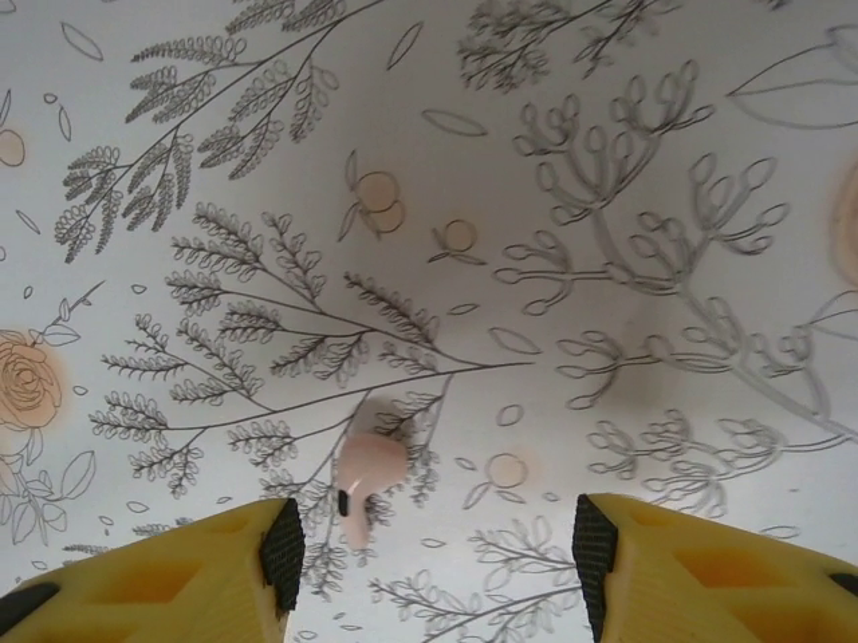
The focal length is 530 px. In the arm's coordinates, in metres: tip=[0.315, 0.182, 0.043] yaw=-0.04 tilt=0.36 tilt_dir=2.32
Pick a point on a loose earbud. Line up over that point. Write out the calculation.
Loose earbud: at (366, 477)
Going straight down, the gripper lands at: (470, 450)
Error right in the image ≈ -0.021 m
Error up in the image ≈ -0.003 m
Image right, in the arm's axes = (cos(yaw), sin(yaw)) = (cos(-0.04), sin(-0.04)) = (0.999, -0.040)
Image up, in the arm's axes = (-sin(yaw), cos(yaw)) = (0.040, 0.999)
Move = error right × image right + error up × image up = -0.021 × (0.999, -0.040) + (-0.003) × (0.040, 0.999) = (-0.021, -0.002) m
Goal = tip + move = (0.315, 0.182) + (-0.021, -0.002) = (0.294, 0.180) m
Length of the move = √((-0.021)² + (-0.002)²) = 0.021 m
Lined up to begin with (within 0.02 m)? 0.021 ≥ 0.02, so no
